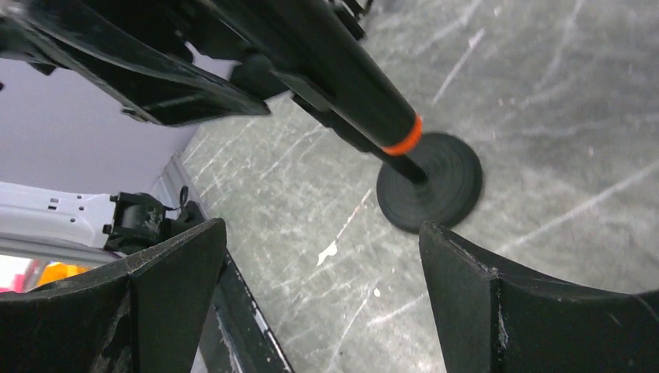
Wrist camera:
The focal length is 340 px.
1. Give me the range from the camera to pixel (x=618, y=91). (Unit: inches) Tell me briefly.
Depth: 10.7 in.
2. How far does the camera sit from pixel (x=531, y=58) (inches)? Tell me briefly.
Approximately 12.8 in.
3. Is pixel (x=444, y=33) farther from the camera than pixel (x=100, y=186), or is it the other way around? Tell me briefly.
My answer is pixel (x=100, y=186).
